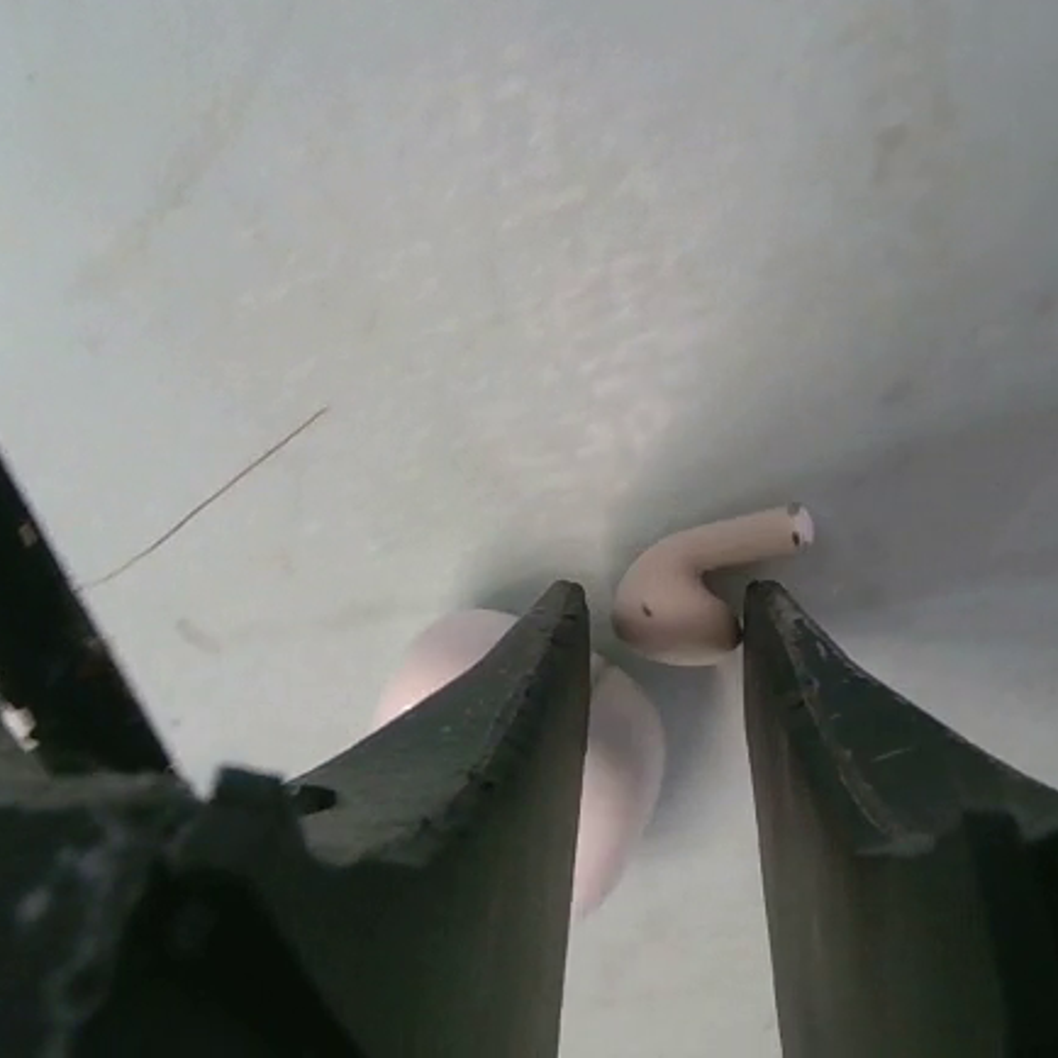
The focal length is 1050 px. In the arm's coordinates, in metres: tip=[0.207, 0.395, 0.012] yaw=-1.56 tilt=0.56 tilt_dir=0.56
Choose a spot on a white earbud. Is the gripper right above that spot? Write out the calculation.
White earbud: pixel (676, 620)
Spot straight below the gripper: (668, 589)
Gap right in the image ≈ 0.001 m
Gap up in the image ≈ -0.005 m
Image right, in the arm's axes = (cos(yaw), sin(yaw)) = (cos(-1.56), sin(-1.56)) = (0.011, -1.000)
Image up, in the arm's axes = (-sin(yaw), cos(yaw)) = (1.000, 0.011)
Move = gap right × image right + gap up × image up = 0.001 × (0.011, -1.000) + (-0.005) × (1.000, 0.011) = (-0.005, -0.001) m
Goal = tip + move = (0.207, 0.395) + (-0.005, -0.001) = (0.202, 0.394) m
Distance to move = √((-0.005)² + (-0.001)²) = 0.005 m
Lined up (within 0.02 m)? 0.005 < 0.02, so yes
